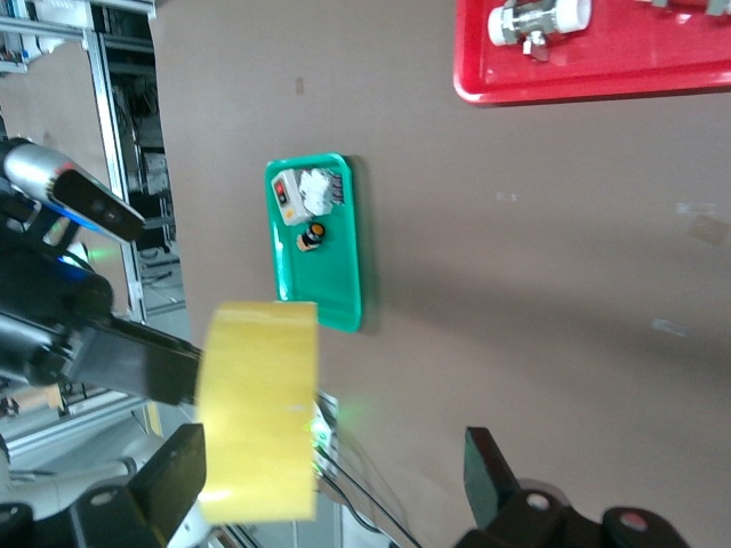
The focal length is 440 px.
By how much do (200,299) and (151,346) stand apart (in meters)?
1.235

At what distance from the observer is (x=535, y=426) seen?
631 millimetres

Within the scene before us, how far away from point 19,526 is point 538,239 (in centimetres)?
57.0

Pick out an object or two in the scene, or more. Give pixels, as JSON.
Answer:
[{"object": "yellow band", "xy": [257, 409]}]

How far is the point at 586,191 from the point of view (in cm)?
51.8

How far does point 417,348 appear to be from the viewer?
0.768 metres

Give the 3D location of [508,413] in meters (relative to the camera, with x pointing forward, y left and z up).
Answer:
(0.659, -0.210, -0.207)

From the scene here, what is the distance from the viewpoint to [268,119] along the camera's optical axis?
3.083ft

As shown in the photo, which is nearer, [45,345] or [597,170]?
[45,345]

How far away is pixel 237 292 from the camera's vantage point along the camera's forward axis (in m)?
1.213

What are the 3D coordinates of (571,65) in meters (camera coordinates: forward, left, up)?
(0.494, -0.229, 0.237)

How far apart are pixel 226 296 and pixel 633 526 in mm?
1254

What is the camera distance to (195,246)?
52.99 inches

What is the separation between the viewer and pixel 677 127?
443 millimetres

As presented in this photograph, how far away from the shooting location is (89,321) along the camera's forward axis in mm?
248

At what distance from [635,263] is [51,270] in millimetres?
544

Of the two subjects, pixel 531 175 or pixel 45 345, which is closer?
pixel 45 345

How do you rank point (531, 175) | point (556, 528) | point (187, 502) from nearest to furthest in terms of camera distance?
point (556, 528) → point (187, 502) → point (531, 175)
